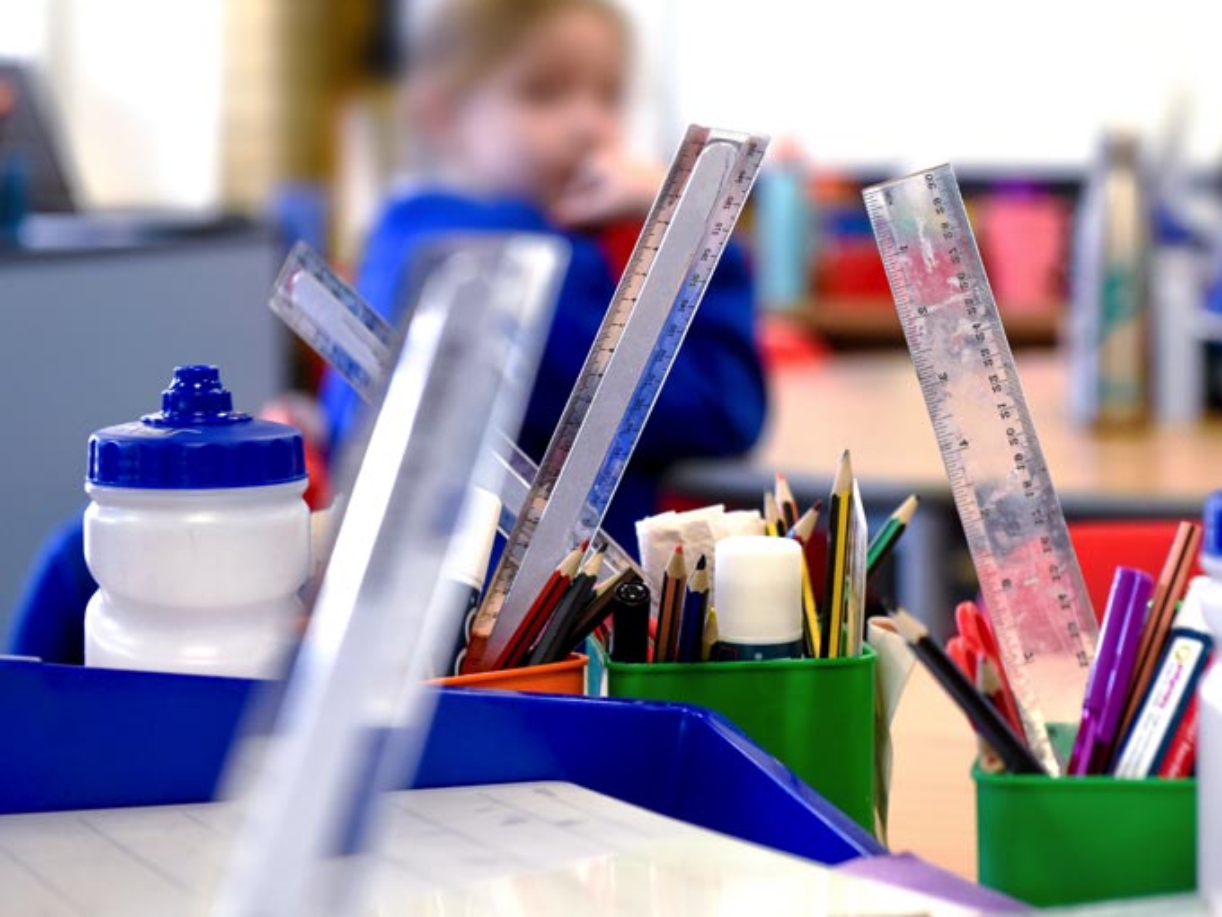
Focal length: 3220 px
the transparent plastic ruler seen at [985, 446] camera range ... 44.1 in
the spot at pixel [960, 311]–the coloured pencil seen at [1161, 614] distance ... 5.1 in
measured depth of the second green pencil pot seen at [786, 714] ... 45.1 in
